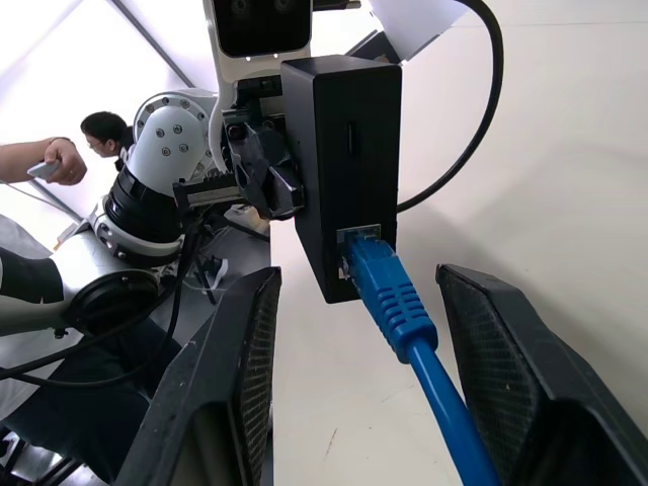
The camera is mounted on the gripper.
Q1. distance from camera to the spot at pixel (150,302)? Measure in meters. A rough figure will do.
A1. 0.29m

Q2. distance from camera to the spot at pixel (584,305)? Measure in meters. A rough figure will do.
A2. 0.19m

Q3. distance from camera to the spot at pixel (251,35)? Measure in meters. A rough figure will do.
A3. 0.16m

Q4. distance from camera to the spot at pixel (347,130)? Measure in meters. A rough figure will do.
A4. 0.10m

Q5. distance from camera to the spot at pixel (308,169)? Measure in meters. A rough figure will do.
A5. 0.11m

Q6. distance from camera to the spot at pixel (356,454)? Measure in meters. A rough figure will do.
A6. 0.20m

